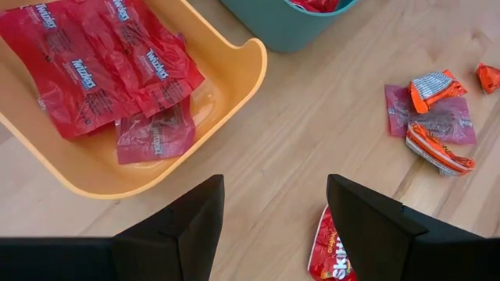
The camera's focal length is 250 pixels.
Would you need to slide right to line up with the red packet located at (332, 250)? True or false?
true
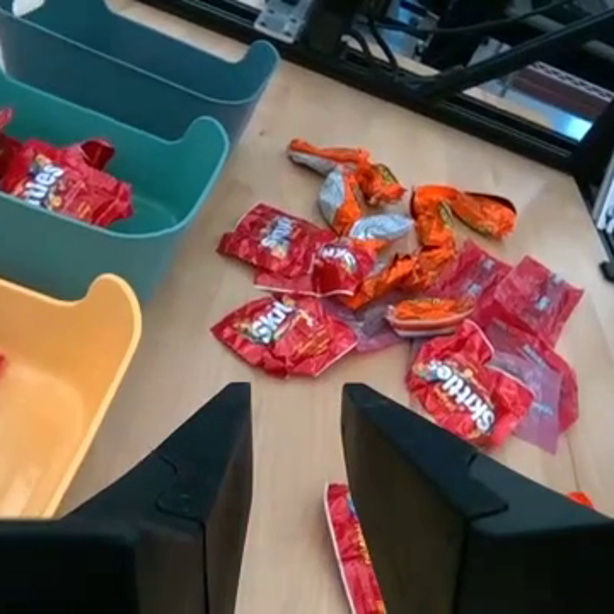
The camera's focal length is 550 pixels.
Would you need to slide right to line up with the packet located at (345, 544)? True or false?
true
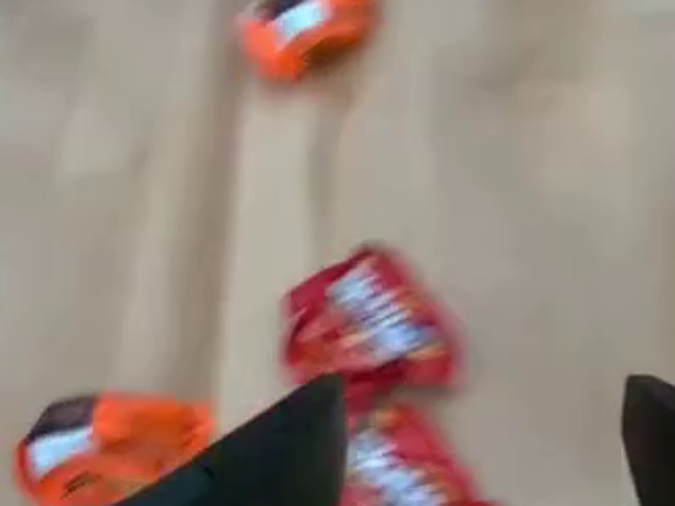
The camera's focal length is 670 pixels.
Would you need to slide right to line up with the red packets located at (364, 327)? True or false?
false
